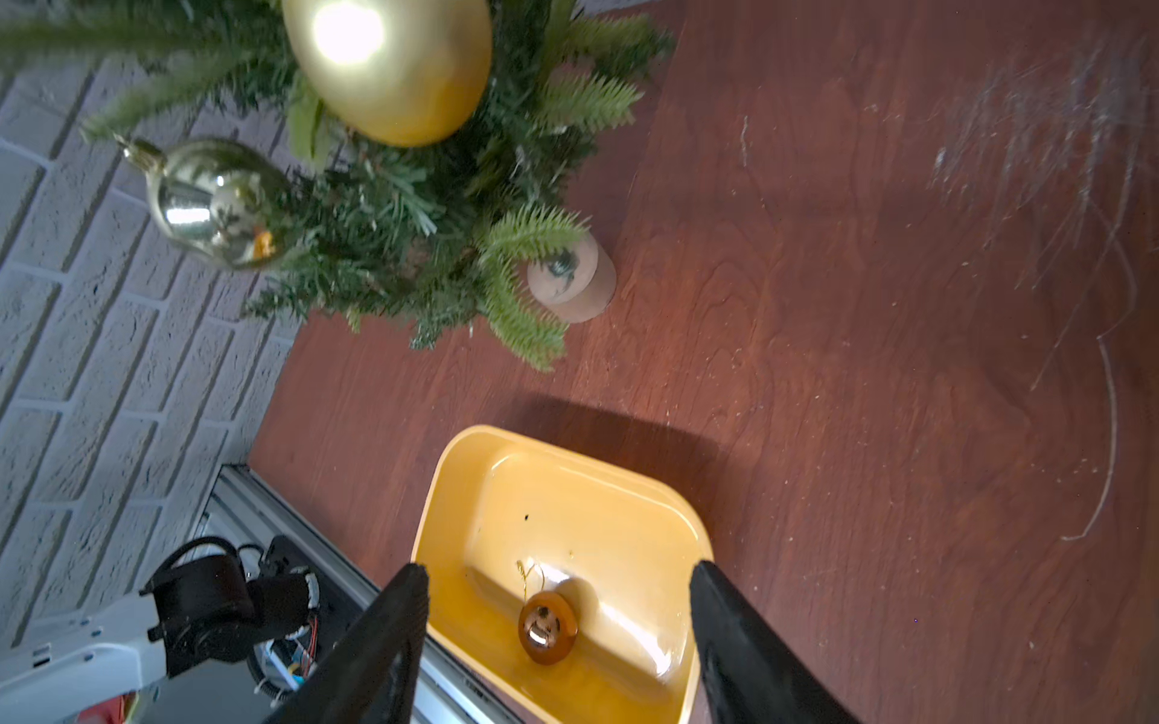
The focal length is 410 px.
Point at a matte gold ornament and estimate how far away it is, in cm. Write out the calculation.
Position in the image: (392, 58)
Edges: (305, 73), (489, 73)
Size in the image = 489 − 305 = 184 px
True size ≈ 5.0 cm
Depth = focal length × true size ÷ size in the image = 410 × 5.0 ÷ 184 = 11.1 cm
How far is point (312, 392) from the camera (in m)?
0.602
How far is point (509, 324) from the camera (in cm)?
17.6
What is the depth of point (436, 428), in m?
0.473
